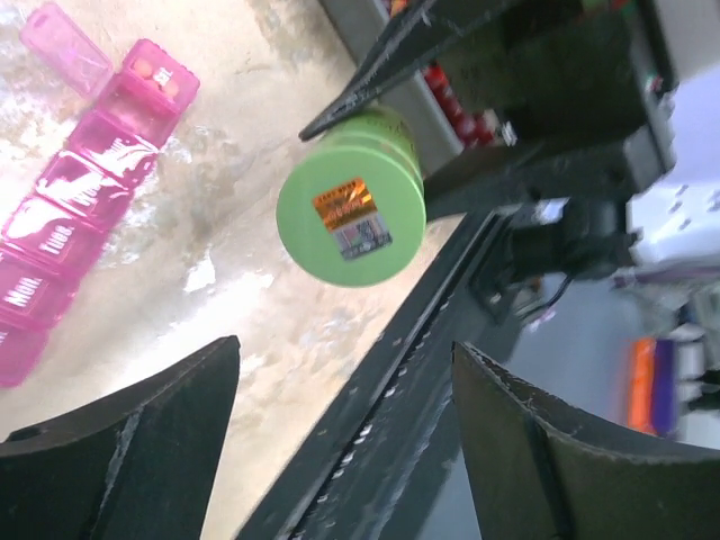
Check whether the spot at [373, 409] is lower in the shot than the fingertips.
yes
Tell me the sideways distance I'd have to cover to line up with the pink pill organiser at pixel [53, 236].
0.145 metres to the left
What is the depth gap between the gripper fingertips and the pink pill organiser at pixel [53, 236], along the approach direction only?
roughly 0.075 metres
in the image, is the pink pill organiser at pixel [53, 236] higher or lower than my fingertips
higher
